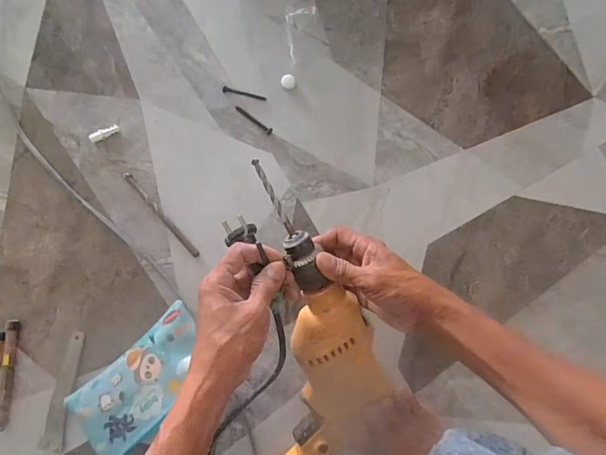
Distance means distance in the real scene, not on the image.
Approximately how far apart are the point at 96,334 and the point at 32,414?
128 mm

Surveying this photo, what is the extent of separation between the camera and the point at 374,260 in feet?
1.27

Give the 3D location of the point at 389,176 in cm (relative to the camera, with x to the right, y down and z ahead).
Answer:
(11.0, -6.5, 49.7)

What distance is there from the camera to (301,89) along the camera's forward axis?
1.677 feet

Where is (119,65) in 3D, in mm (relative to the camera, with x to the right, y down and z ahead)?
(-253, -222, 508)

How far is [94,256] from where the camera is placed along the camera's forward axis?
486 millimetres

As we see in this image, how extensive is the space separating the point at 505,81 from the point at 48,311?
0.67 metres

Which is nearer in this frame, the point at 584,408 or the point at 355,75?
the point at 584,408

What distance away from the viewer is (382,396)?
43.0 centimetres

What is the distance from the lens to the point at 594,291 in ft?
1.61

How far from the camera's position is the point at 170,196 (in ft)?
1.61

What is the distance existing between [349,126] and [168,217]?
267 mm

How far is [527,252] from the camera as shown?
0.49 m

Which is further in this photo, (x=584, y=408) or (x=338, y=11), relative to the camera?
(x=338, y=11)

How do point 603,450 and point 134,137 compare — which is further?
point 134,137

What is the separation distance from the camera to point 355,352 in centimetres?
40.4

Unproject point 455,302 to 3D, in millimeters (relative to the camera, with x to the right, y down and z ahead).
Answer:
(136, 67, 354)

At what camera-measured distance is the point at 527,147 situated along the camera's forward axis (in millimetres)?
507

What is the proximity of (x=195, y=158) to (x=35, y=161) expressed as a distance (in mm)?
220

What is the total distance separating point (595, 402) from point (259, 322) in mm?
253

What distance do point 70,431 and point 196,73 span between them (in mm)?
489
